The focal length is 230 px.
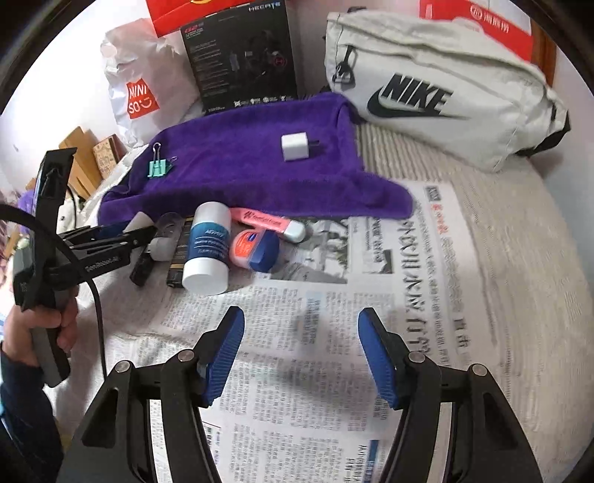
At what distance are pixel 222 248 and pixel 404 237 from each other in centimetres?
15.1

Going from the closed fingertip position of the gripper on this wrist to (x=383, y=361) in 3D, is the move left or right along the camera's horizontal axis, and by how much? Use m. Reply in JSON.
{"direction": "right", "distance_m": 0.030}

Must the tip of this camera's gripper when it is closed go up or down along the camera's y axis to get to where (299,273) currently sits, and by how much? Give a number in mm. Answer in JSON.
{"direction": "up", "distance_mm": 20}

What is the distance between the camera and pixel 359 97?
268mm

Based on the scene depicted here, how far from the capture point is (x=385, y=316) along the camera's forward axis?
148mm

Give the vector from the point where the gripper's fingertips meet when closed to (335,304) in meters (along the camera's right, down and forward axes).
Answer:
(0.022, 0.001, 0.030)

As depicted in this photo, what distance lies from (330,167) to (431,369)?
0.221 meters

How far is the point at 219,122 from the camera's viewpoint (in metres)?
0.321

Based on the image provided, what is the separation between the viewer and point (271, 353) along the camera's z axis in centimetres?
14.0

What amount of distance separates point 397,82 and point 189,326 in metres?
0.359

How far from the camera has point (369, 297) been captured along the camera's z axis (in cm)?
15.8

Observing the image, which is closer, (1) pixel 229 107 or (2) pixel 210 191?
(2) pixel 210 191

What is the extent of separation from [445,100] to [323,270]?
0.261m

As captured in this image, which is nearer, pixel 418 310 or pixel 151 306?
pixel 418 310

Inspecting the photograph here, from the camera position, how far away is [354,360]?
0.132 metres

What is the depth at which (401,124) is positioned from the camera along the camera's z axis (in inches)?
10.35

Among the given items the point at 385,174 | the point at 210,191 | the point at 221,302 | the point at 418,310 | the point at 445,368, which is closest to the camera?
the point at 445,368

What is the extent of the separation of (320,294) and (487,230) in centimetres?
18.6

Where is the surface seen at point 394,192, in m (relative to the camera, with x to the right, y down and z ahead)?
(0.079, -0.052, 0.181)

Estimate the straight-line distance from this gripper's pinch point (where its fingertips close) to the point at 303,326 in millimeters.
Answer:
27

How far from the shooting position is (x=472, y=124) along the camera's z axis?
0.634 ft

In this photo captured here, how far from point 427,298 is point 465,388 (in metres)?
0.102

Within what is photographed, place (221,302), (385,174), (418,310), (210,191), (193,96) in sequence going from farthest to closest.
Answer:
(193,96) → (385,174) → (210,191) → (221,302) → (418,310)

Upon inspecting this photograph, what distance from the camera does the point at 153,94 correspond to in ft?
0.944

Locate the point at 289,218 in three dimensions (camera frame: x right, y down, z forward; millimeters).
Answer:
(-12, -32, 211)

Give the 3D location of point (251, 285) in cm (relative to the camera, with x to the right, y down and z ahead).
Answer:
(-4.0, 2.6, 17.7)
